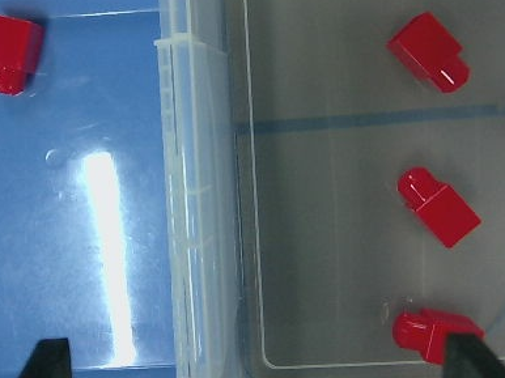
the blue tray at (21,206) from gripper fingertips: 0.36 m
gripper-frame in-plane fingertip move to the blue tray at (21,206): 0.16 m to the left and 0.04 m down
